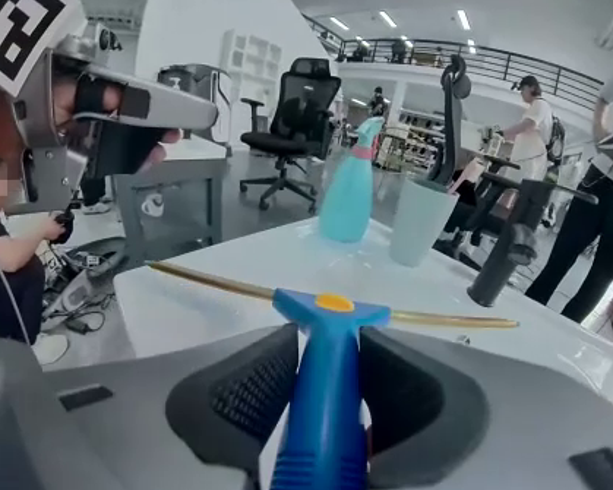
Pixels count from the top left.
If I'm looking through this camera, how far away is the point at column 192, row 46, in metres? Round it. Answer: approx. 2.53 m
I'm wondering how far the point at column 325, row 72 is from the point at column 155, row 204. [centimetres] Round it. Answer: approx. 166 cm
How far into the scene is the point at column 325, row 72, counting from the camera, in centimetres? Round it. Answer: approx. 156 cm
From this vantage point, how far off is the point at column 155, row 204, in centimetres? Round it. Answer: approx. 110 cm
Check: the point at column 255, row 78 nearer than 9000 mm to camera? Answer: yes
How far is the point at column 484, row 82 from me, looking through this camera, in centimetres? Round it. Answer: approx. 383 cm
